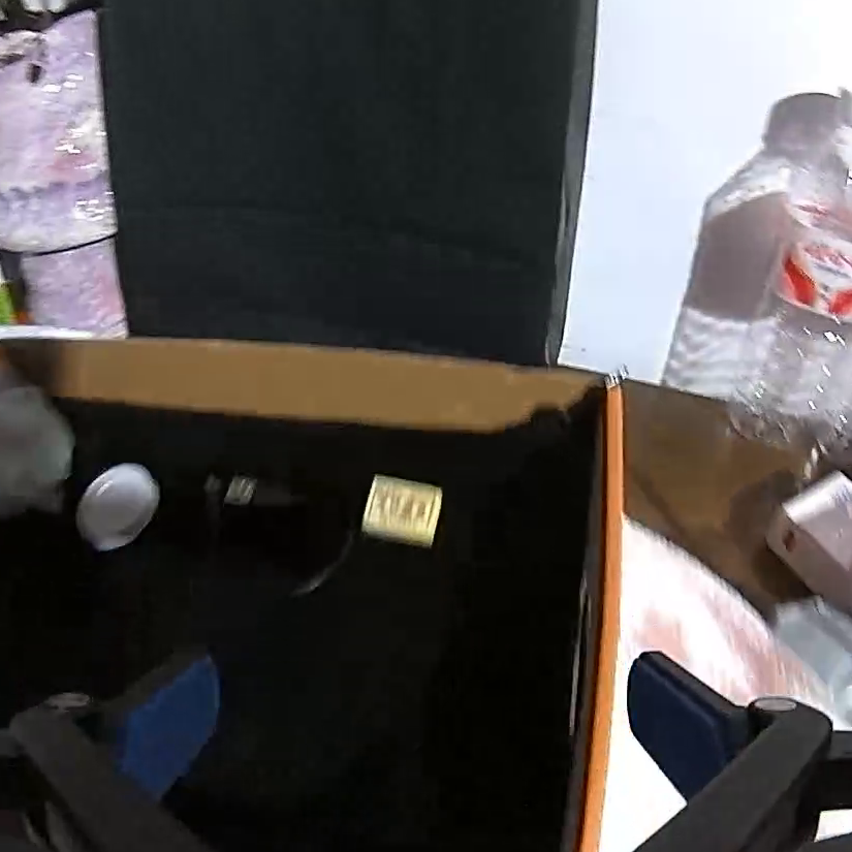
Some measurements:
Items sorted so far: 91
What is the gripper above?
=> It is above an open box with a dark interior and an orange edge.
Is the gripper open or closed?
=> Wide open
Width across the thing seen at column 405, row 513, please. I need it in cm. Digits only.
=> 3.3
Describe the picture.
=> An open gripper hovers over a dark box holding a few small items, including a white round object and a pale yellow rectangular one, with clear plastic bottles to the right.
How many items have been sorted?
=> 91 items
